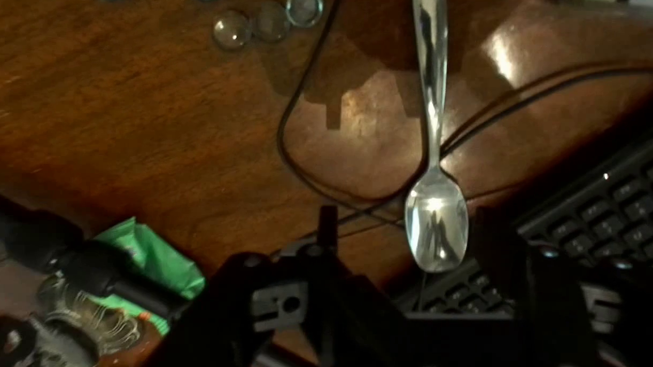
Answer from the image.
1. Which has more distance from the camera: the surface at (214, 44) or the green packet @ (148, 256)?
My answer is the green packet @ (148, 256).
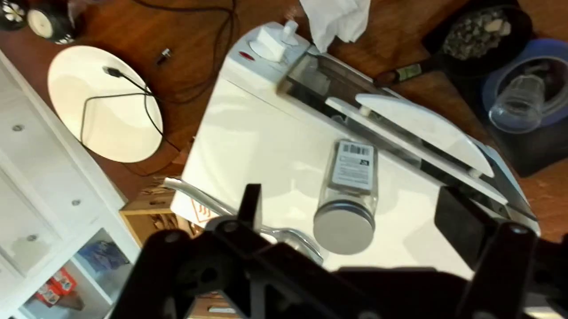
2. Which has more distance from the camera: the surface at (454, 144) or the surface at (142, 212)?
My answer is the surface at (142, 212).
